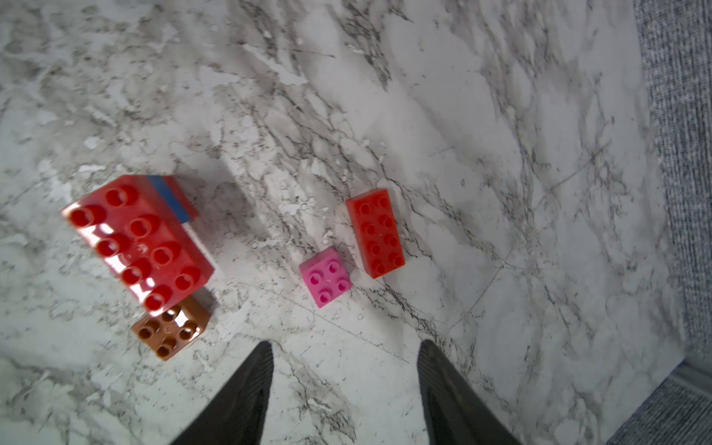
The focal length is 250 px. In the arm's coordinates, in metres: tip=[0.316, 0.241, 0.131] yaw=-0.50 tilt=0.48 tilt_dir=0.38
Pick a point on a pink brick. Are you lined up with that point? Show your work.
Pink brick: pixel (325, 278)
Spot straight below the gripper: (307, 273)
Gap right in the image: about 0.014 m
Gap up in the image: about -0.005 m
Image right, in the arm's axes = (cos(yaw), sin(yaw)) = (cos(-0.50), sin(-0.50)) = (0.878, -0.479)
Image up, in the arm's axes = (-sin(yaw), cos(yaw)) = (0.479, 0.878)
Move = gap right * image right + gap up * image up = 0.014 * (0.878, -0.479) + (-0.005) * (0.479, 0.878) = (0.010, -0.011) m
New position = tip + move = (0.316, 0.241) + (0.010, -0.011) = (0.326, 0.230) m
Length of the move = sqrt(0.010^2 + (-0.011)^2) = 0.015 m
Lined up (within 0.02 m)? 0.015 < 0.02, so yes
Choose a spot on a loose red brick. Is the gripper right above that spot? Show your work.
Loose red brick: pixel (376, 233)
Spot straight below the gripper: (307, 273)
Gap right in the image: about 0.054 m
Gap up in the image: about 0.027 m
Image right, in the arm's axes = (cos(yaw), sin(yaw)) = (cos(-0.50), sin(-0.50)) = (0.878, -0.479)
Image up, in the arm's axes = (-sin(yaw), cos(yaw)) = (0.479, 0.878)
Move = gap right * image right + gap up * image up = 0.054 * (0.878, -0.479) + 0.027 * (0.479, 0.878) = (0.060, -0.002) m
New position = tip + move = (0.316, 0.241) + (0.060, -0.002) = (0.376, 0.239) m
Length of the move = sqrt(0.060^2 + (-0.002)^2) = 0.060 m
Lined up (within 0.02 m)? 0.060 >= 0.02, so no
